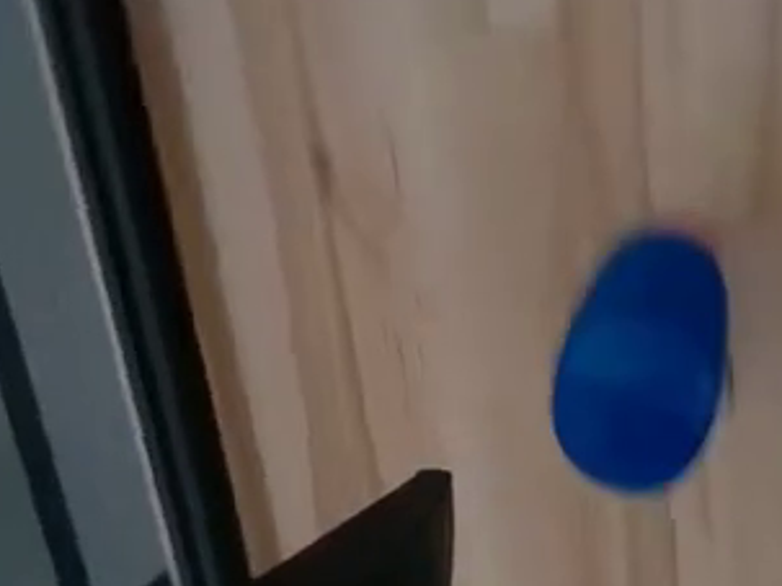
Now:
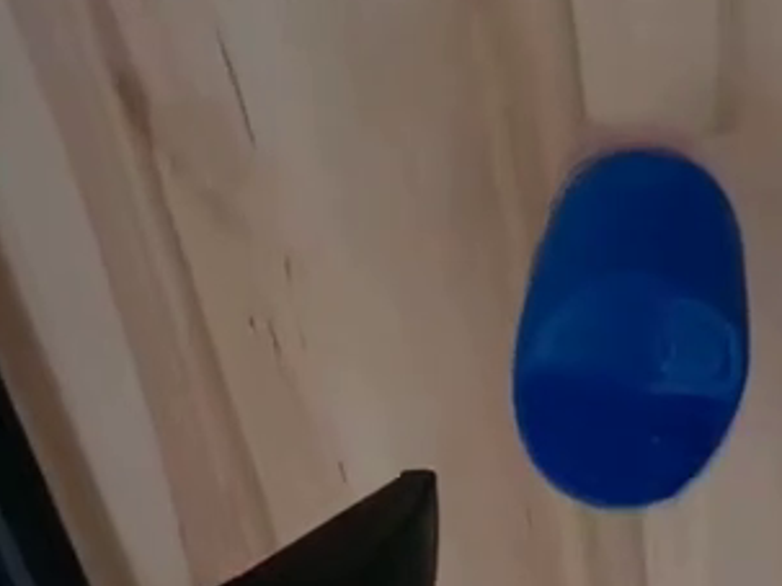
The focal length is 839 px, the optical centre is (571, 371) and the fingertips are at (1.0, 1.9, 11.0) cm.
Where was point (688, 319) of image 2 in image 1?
[686, 351]
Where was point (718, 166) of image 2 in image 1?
[744, 246]
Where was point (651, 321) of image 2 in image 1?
[661, 352]
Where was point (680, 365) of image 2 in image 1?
[678, 382]
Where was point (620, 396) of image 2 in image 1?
[631, 400]
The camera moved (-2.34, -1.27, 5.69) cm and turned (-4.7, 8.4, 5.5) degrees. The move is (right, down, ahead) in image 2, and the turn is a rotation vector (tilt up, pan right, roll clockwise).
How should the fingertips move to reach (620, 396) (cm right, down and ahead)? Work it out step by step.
Same point in image 1: (631, 400)
Lens distortion: small
Without the rotation = (631, 400) rotated by (4.7, -8.4, -5.5) degrees = (507, 331)
Shift in x = 507 - 620 = -113 px
Pixels from centre = 507 - 571 = -64 px
Depth = (focal length × move right - pixels from centre × move ahead) / shift = (839 × (-2.34) - (-64) × 5.69) / (-113) = (-1963.26 - (-364.16)) / (-113) = -1599.1 / (-113) = 14.2 cm
Right of the camera = (x - centre x) × depth / focal length = (620 - 571) × 14.2 / 839 = 0.8 cm
Down from the camera = (y - centre y) × depth / focal length = (396 - 371) × 14.2 / 839 = 0.4 cm
From the fingertips = (right, down, depth) - fingertips = (0.8, 0.4, 14.2) - (1.0, 1.9, 11.0) = (-0.2, -1.5, 3.2) cm
Is that point where the fingertips would close? no
